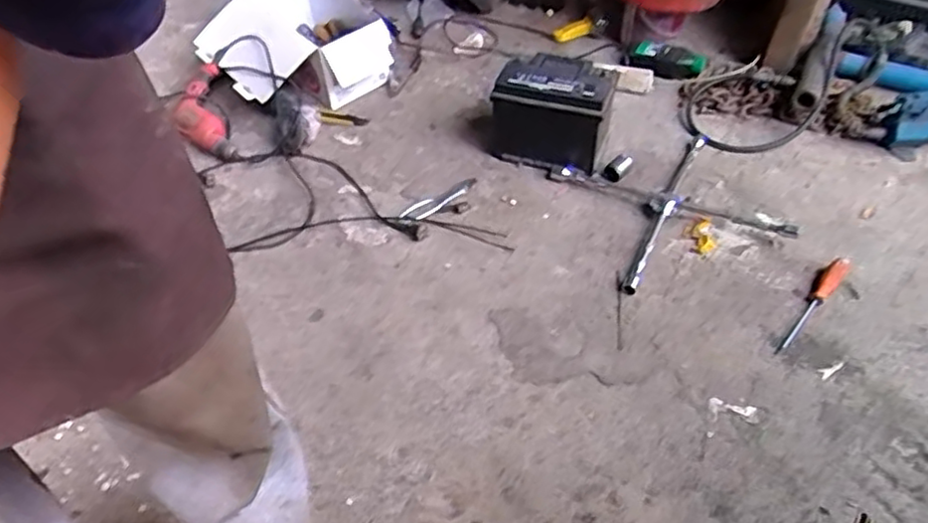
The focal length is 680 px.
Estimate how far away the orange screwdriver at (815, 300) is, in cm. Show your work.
Edges: (850, 260), (775, 352)
Physical size parallel to the image plane ~ 21.7 cm
Size in pixels = sqrt((850 - 775)**2 + (352 - 260)**2) = 119 px
Depth = focal length * physical size / size in pixels = 680 * 21.7 / 119 = 124.0 cm
